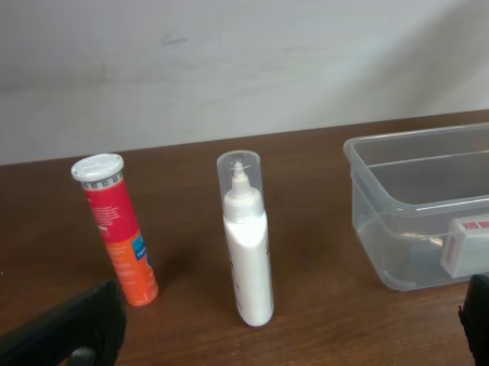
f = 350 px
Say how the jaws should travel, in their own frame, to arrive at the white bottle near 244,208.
3.5 cm to the left / 5.5 cm down / 13.3 cm forward
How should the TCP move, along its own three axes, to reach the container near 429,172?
15.0 cm to the right / 10.3 cm down / 28.5 cm forward
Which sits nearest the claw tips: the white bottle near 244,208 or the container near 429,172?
white bottle
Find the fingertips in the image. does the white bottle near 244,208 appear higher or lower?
higher
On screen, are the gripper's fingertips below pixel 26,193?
yes
